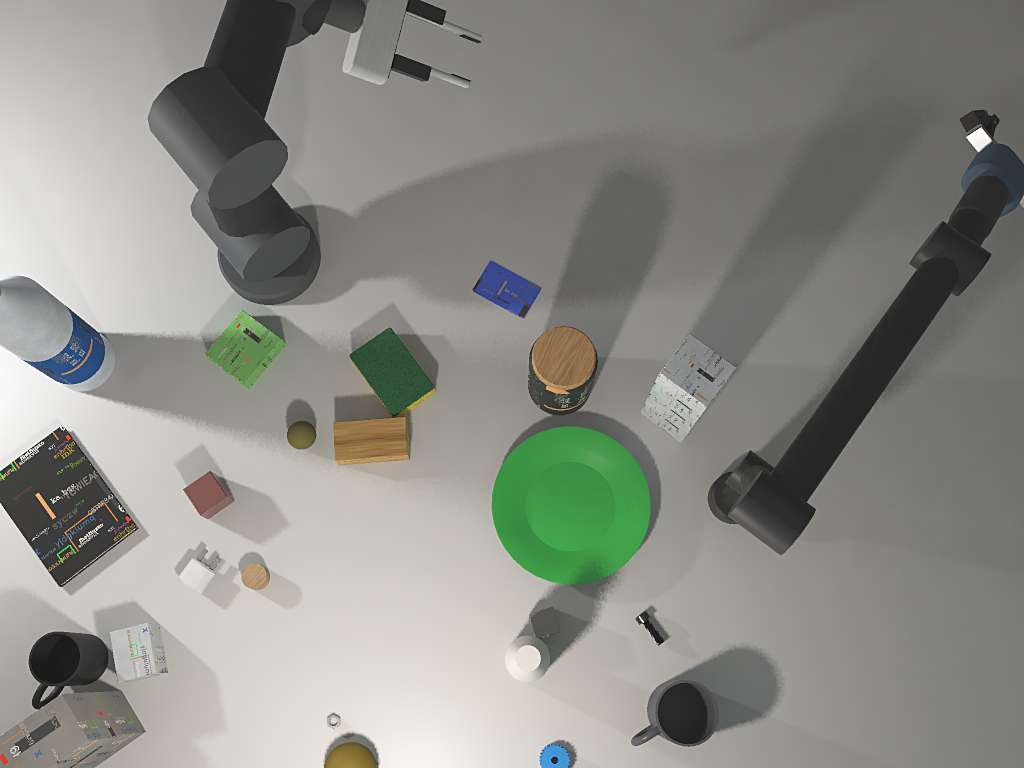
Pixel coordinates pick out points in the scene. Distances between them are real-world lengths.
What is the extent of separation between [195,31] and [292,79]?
0.569 feet

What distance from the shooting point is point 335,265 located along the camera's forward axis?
1608mm

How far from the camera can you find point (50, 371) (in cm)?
145.7

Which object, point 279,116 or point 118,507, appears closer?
point 118,507

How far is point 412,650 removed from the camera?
1.472 m

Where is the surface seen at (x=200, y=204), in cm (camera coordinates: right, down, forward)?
(-40.5, -23.4, 144.7)

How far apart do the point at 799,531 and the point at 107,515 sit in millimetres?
972

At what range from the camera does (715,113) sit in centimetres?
166.7

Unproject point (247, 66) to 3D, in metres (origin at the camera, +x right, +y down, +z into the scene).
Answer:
(-0.305, -0.366, 1.281)

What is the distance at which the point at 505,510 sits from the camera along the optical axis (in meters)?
1.503

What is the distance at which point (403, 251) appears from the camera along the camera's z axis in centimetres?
161.3

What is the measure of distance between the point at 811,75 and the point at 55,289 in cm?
116.1

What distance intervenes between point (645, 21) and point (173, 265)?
0.800 meters

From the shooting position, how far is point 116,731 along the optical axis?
1.350 meters

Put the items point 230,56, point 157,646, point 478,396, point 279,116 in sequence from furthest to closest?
point 279,116, point 478,396, point 157,646, point 230,56

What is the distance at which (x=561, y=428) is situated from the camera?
1.523 metres
